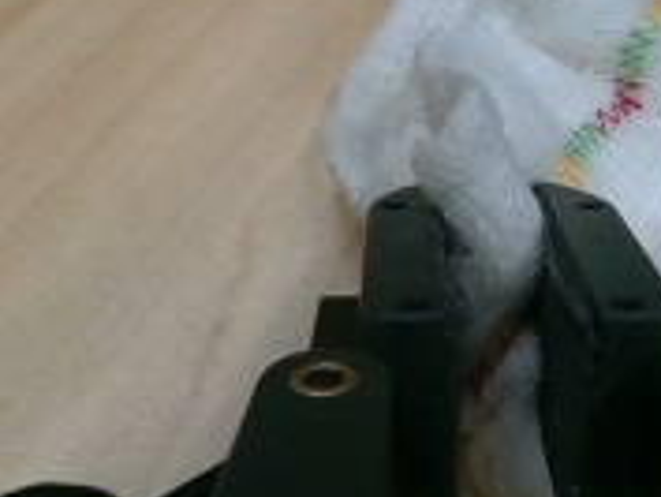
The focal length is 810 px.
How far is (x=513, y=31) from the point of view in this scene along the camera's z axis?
11.2cm

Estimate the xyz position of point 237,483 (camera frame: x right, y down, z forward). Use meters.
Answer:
(-0.007, 0.018, 0.063)

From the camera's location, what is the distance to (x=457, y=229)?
9.5 cm

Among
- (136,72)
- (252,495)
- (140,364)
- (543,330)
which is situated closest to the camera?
(252,495)

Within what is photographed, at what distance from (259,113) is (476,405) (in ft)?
0.201

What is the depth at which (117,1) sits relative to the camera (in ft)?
0.467

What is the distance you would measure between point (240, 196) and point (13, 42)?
48 mm

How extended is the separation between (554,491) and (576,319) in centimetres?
2.1

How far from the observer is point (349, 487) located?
2.41 inches

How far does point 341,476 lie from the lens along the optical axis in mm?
62

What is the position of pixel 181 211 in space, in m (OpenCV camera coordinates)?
(-0.022, -0.005, 0.124)

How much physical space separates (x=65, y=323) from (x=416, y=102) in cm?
5.7

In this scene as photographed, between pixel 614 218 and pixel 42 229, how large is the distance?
8.2 cm

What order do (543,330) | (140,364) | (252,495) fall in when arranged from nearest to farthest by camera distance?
(252,495) < (543,330) < (140,364)

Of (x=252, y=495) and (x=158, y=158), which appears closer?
(x=252, y=495)

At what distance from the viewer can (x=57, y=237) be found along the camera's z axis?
124 mm

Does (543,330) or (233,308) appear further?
(233,308)

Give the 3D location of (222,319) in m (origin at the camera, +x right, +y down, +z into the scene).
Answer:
(-0.015, 0.010, 0.116)

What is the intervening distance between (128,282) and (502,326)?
5.5 centimetres

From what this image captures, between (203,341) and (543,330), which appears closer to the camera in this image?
(543,330)

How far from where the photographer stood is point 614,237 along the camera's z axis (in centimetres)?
8.7

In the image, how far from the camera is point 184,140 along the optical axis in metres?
0.129

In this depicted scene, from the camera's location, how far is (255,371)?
11.2 cm
